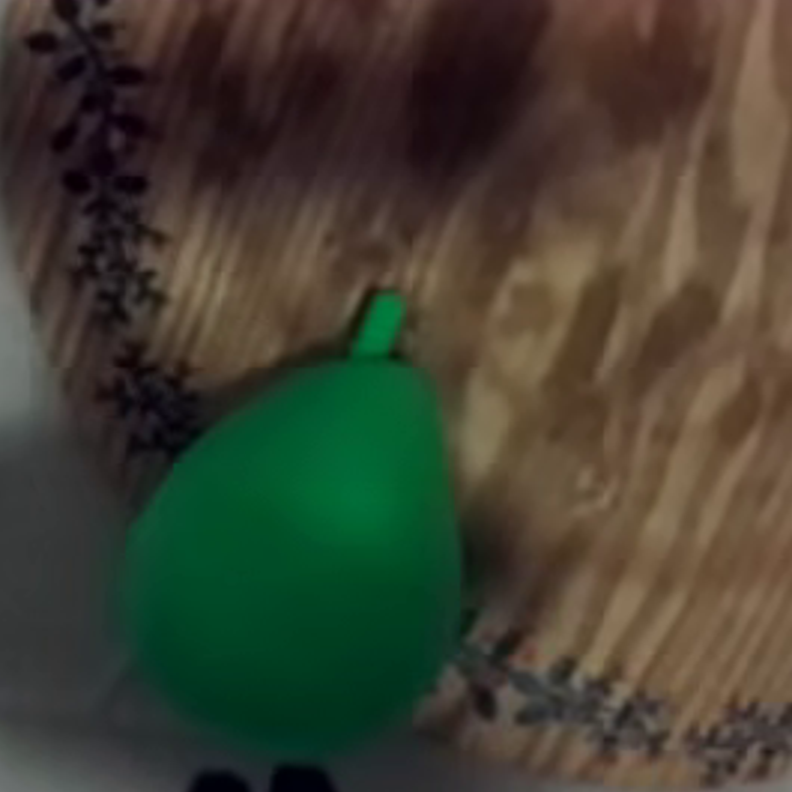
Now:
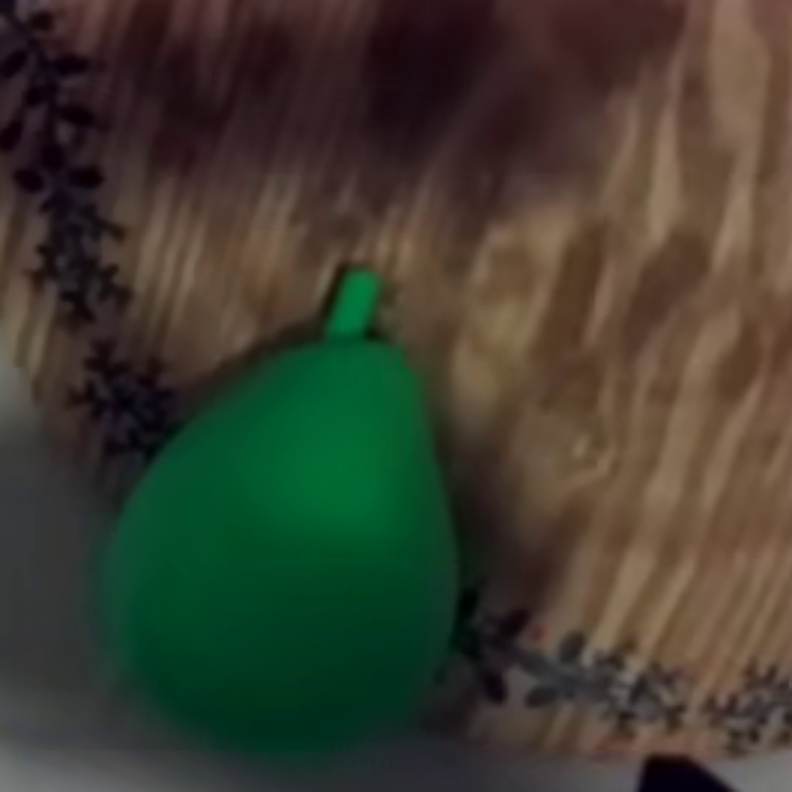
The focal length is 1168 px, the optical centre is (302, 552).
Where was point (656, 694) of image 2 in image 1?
[639, 721]
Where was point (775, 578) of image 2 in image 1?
[760, 618]
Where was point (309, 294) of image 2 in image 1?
[337, 313]
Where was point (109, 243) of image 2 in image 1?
[148, 248]
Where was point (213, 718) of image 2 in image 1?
[221, 707]
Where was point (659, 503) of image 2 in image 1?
[655, 538]
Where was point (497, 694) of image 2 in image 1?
[488, 710]
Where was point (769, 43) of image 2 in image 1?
[790, 109]
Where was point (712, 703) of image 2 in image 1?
[694, 733]
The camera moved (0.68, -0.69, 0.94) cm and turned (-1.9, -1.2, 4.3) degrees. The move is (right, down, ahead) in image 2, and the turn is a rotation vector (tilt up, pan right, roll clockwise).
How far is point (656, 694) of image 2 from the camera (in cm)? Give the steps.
Match in image 1: (639, 721)
Lens distortion: too large to triangulate
Estimated depth ≈ 24.6 cm
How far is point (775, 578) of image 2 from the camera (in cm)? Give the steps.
Match in image 1: (760, 618)
Lens distortion: too large to triangulate
Estimated depth ≈ 24.0 cm
